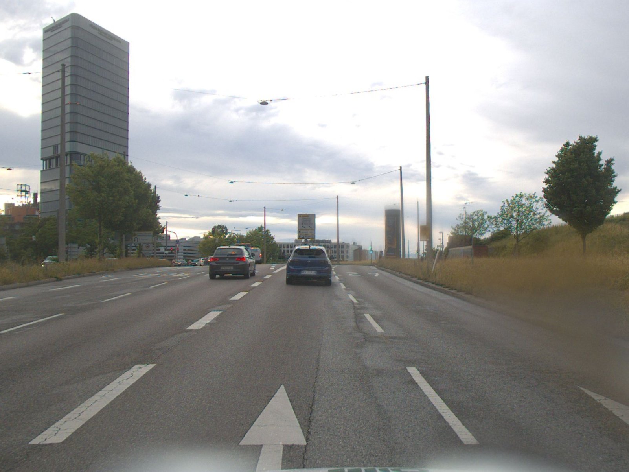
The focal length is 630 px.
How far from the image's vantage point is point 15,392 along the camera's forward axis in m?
6.43

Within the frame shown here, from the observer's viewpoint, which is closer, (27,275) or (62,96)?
(27,275)

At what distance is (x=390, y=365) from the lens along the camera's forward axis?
7.62 m

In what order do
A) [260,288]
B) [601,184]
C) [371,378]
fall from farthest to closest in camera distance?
1. [601,184]
2. [260,288]
3. [371,378]

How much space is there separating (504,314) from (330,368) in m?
7.24

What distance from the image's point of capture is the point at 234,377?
23.2ft

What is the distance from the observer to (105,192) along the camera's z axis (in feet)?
158

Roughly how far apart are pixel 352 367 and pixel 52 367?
357 centimetres

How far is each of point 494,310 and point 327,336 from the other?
5.78m

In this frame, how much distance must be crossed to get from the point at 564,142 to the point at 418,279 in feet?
49.1

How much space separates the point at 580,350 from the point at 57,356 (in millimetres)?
7110

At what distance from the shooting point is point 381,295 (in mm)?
18545

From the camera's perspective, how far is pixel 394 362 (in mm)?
7705

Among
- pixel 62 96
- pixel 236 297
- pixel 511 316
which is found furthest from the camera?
pixel 62 96

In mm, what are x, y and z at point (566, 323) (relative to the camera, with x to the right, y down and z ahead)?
(4475, 1474, 11092)

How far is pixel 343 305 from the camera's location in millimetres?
15035

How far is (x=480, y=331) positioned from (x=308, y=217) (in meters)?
65.5

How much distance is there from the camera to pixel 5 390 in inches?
259

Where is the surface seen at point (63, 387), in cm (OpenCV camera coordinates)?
(-255, 146, 660)

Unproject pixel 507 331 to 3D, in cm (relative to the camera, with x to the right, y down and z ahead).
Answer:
(330, 156, 1072)

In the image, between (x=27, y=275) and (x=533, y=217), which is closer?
(x=27, y=275)

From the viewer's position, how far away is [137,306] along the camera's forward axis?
14.7 m

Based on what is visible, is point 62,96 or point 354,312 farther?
point 62,96
